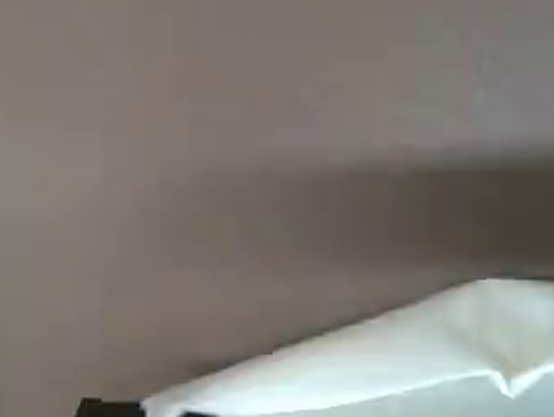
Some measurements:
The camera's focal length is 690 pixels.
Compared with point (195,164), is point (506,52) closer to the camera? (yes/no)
Yes.
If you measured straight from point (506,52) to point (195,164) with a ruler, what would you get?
9.4 centimeters.
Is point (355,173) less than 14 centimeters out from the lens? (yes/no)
No.
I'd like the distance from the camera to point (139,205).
22.5 centimeters.
